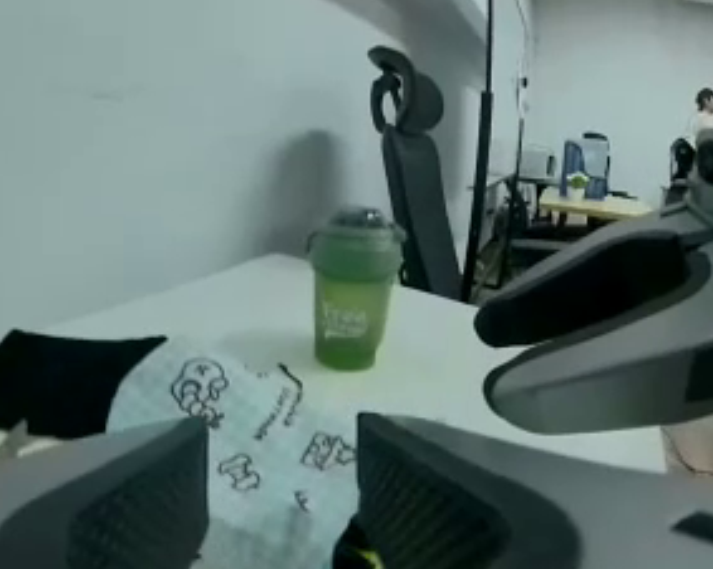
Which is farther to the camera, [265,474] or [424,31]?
[424,31]

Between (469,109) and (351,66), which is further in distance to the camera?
(469,109)

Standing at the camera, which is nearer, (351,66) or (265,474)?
(265,474)

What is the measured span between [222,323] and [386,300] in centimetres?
21.4

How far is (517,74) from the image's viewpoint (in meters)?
1.733

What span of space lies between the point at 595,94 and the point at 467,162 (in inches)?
119.80

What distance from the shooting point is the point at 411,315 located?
1.660 ft

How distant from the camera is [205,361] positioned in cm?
22.4

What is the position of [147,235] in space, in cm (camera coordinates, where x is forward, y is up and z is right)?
(52.9, 7.2, -32.4)

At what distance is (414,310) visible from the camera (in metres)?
0.524

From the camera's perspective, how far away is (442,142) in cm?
171.5

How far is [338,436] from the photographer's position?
0.207 m

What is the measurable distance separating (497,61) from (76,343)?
4.676ft

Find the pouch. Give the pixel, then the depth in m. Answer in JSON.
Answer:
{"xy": [248, 474], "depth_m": 0.186}

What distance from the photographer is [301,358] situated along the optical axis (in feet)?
1.294

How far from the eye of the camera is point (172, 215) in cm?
56.2

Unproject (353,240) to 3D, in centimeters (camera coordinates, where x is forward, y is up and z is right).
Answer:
(32.5, 3.8, -0.2)

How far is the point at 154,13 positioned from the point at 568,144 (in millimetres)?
2173
